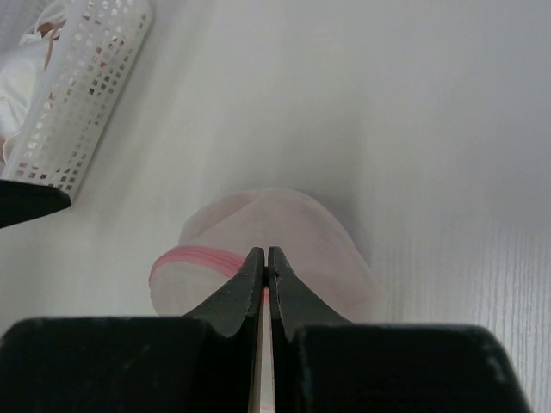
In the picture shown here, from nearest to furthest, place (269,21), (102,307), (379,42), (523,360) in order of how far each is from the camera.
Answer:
(523,360)
(379,42)
(269,21)
(102,307)

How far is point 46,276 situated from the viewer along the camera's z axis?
42.7 cm

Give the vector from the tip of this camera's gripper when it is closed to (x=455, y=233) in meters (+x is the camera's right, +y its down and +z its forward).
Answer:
(0.139, -0.002, 0.103)

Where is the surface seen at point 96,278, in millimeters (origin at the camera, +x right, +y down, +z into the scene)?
(-209, 81, 392)

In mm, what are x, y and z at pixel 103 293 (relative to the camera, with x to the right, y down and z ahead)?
(-197, 97, 384)

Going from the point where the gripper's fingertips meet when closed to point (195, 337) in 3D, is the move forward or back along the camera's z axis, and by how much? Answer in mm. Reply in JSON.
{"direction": "back", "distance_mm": 115}

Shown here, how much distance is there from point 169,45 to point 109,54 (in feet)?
0.22

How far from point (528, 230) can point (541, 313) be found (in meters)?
0.06

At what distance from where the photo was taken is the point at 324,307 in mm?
85

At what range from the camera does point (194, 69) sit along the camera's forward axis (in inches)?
14.73

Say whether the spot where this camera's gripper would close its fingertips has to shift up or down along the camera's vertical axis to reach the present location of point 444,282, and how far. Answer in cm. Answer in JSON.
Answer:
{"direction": "down", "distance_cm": 3.5}

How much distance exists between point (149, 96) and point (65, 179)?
137mm

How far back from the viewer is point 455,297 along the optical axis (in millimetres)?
247

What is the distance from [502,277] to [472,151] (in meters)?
0.10

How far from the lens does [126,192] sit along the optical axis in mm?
390

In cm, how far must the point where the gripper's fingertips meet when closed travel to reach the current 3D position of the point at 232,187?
19.4

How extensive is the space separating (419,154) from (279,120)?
0.13 metres

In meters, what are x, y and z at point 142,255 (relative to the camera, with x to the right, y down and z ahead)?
(-0.146, 0.050, 0.369)

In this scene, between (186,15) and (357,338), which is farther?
(186,15)

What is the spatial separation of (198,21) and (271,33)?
0.327 ft

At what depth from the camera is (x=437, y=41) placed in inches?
10.81

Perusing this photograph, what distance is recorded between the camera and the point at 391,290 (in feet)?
0.87

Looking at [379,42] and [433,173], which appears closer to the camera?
[433,173]

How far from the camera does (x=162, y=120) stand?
38.3cm

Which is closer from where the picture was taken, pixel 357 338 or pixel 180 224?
pixel 357 338

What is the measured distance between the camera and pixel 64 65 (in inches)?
12.55

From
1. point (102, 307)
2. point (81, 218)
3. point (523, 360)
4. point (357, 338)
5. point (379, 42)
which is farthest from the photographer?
point (81, 218)
